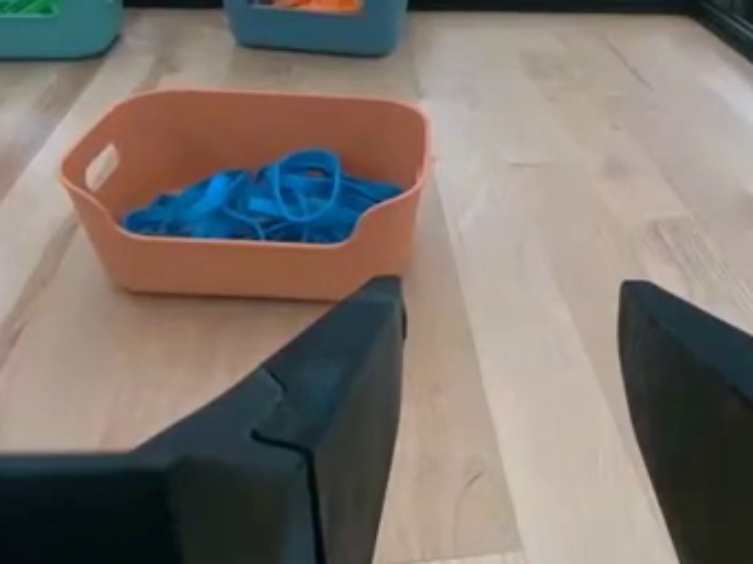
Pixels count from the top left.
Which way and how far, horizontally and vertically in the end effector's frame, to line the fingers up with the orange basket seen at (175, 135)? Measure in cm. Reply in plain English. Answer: You'd move 15.2 cm to the left and 5.0 cm down.
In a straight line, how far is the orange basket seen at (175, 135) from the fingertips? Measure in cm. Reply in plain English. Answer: 30.4 cm in a straight line.
